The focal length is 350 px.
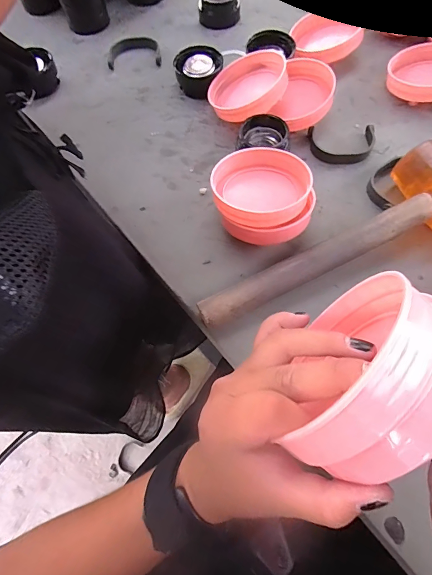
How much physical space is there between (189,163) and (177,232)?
0.317ft

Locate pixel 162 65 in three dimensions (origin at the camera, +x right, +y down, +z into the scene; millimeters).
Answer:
(-74, -304, 474)

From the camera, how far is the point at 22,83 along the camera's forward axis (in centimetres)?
20.5

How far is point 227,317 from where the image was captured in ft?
1.010

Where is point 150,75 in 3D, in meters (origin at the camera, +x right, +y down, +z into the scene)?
(-0.089, -0.287, 0.468)

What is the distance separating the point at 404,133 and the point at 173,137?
10.94 inches

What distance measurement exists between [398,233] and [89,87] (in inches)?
17.04

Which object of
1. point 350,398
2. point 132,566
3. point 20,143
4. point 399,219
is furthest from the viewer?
point 399,219

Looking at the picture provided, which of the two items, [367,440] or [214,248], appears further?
[214,248]

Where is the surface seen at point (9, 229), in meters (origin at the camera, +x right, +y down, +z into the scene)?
(-0.099, -0.028, 0.167)

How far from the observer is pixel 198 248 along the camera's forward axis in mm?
362

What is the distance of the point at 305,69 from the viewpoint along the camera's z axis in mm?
428

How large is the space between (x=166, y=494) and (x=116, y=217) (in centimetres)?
27.4

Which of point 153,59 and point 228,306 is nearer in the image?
point 228,306

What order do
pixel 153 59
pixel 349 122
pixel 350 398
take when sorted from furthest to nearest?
pixel 153 59 > pixel 349 122 > pixel 350 398

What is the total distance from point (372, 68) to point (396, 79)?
4.2 cm

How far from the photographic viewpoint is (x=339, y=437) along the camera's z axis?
126mm

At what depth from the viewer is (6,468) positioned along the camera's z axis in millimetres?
912

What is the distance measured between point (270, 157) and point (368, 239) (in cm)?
12.7

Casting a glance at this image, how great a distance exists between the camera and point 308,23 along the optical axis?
466 millimetres

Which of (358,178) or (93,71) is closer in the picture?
(358,178)

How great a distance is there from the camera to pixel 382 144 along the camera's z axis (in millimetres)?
410

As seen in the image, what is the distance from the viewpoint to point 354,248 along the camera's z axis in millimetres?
324
